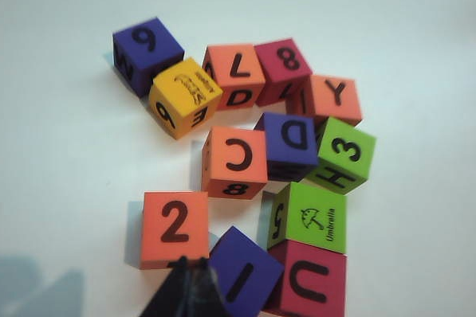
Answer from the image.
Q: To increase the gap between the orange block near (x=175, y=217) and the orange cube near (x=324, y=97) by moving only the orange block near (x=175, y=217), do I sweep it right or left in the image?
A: left
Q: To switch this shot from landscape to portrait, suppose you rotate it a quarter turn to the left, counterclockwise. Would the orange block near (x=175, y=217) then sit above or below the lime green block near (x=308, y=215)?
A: below
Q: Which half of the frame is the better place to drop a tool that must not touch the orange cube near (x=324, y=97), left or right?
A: left
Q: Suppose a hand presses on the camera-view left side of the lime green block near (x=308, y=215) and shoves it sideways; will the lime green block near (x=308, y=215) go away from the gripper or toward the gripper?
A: away from the gripper
